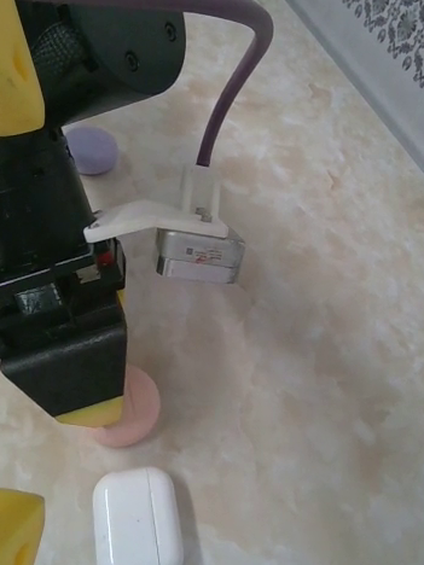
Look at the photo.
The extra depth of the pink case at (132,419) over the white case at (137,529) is 3.7 centimeters.
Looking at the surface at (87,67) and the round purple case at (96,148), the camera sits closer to the surface at (87,67).
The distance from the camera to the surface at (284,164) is 47.6 centimeters.
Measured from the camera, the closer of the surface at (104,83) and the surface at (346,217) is the surface at (104,83).
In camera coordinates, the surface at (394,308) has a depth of 39.1 centimeters.
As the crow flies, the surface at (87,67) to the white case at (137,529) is 21.1 centimeters.
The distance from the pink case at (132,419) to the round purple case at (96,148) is 24.2 centimeters.
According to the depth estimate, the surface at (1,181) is 18.6 centimeters from the camera.
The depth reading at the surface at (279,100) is 54.6 centimeters.
